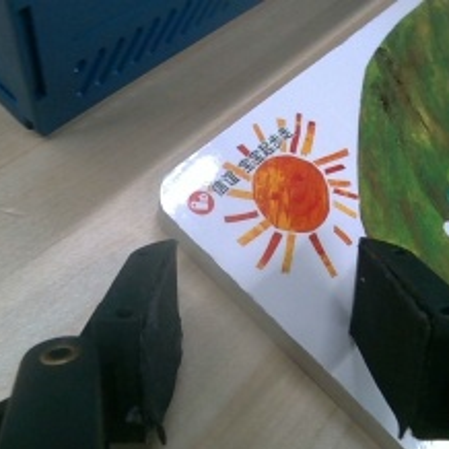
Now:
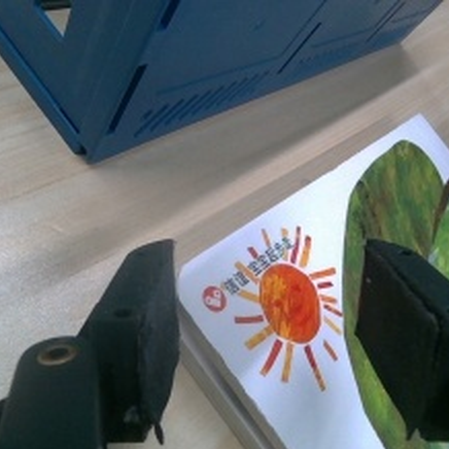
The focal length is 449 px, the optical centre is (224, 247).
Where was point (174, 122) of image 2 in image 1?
[131, 67]
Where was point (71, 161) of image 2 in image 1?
[23, 138]
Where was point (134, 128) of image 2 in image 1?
[75, 85]
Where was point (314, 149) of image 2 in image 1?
[322, 56]
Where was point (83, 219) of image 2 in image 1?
[42, 196]
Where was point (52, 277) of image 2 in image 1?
[13, 264]
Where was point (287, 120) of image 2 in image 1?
[283, 30]
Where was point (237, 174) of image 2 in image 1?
[222, 108]
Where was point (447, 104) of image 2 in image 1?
out of view
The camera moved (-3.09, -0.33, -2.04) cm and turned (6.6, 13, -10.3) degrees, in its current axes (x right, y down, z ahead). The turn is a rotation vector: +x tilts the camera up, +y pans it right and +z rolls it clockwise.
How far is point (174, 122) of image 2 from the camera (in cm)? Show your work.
In image 1: (131, 67)
Lens distortion: small
Without the rotation = (131, 67) rotated by (-6.6, -13, 10.3) degrees = (56, 92)
Parallax in x = 56 - 174 = -118 px
Pixels from centre = 56 - 224 = -168 px
Depth = (focal length * move right - pixels from centre * move ahead) / parallax = (449 * (-3.09) - (-168) * (-2.04)) / (-118) = (-1387.41 - 342.72) / (-118) = -1730.13 / (-118) = 14.7 cm
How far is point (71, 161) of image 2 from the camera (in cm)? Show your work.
In image 1: (23, 138)
Lens distortion: small
Without the rotation = (23, 138) rotated by (-6.6, -13, 10.3) degrees = (-85, 133)
Parallax in x = -85 - 71 = -156 px
Pixels from centre = -85 - 224 = -309 px
Depth = (focal length * move right - pixels from centre * move ahead) / parallax = (449 * (-3.09) - (-309) * (-2.04)) / (-156) = (-1387.41 - 630.36) / (-156) = -2017.77 / (-156) = 12.9 cm
